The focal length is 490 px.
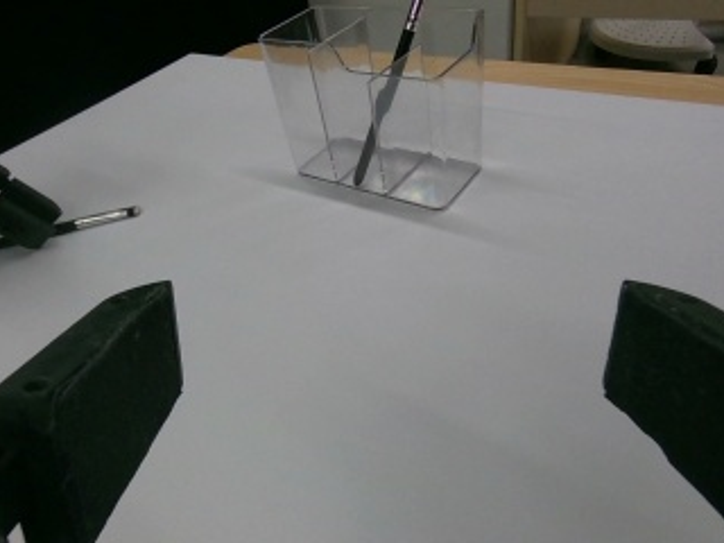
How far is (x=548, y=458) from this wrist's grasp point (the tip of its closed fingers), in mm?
119

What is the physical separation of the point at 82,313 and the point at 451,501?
0.783ft

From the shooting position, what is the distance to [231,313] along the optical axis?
273mm

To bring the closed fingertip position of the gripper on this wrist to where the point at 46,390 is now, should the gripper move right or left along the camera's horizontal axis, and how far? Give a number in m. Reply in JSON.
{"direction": "left", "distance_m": 0.044}

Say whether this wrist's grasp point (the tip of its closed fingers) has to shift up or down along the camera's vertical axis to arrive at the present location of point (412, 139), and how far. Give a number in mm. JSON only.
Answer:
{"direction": "up", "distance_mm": 85}

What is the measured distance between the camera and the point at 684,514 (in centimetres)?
16.8

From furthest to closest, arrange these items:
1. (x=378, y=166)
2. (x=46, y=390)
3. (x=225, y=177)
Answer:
(x=225, y=177) → (x=378, y=166) → (x=46, y=390)

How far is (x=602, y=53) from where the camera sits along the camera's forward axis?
70.25 inches

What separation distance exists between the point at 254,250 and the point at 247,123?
192mm

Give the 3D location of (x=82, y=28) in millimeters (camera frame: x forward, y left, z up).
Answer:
(1205, 703, 613)

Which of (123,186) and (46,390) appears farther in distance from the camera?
(123,186)

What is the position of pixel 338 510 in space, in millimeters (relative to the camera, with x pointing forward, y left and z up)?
(186, 9, -91)

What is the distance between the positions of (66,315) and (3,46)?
1.142m

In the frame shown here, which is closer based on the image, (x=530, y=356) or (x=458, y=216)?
(x=530, y=356)

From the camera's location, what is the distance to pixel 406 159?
297 millimetres

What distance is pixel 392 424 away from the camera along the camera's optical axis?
0.209 m

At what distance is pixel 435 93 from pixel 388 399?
156mm

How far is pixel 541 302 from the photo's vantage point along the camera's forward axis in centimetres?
24.6

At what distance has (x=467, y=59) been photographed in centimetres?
26.6

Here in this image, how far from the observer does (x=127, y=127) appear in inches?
19.36

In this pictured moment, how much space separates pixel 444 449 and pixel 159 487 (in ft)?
0.392

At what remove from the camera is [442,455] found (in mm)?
196

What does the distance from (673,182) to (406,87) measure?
172 mm

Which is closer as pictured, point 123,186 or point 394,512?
point 394,512

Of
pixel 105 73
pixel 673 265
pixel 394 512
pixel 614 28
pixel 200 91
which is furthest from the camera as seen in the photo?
pixel 614 28

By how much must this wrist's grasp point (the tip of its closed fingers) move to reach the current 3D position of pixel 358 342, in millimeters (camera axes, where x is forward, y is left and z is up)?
(131, 7, -27)

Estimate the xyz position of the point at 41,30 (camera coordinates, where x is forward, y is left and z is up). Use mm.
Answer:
(1134, 760, 573)
